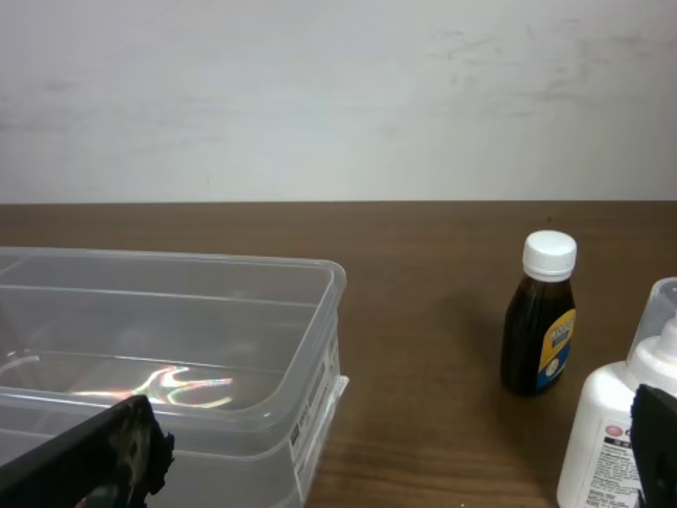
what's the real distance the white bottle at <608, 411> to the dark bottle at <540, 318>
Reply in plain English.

The distance from the white bottle at <608, 411> to the dark bottle at <540, 318> is 4 in.

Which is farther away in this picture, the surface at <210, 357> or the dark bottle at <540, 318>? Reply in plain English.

In this photo, of the surface at <210, 357> and the dark bottle at <540, 318>, the more distant one is the surface at <210, 357>.

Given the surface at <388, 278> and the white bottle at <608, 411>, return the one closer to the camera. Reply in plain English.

Looking at the surface at <388, 278> and the white bottle at <608, 411>, what sits nearer the lens is the white bottle at <608, 411>.

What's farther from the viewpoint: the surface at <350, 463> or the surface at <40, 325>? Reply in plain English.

Out of the surface at <350, 463> and the surface at <40, 325>, the one further from the camera is the surface at <40, 325>.

